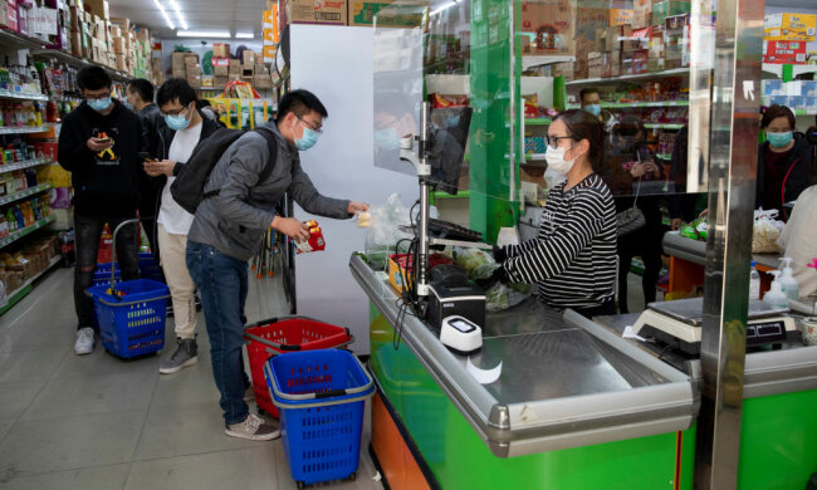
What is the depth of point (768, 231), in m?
3.693
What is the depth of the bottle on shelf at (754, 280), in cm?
253.3
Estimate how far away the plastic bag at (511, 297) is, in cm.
247.1
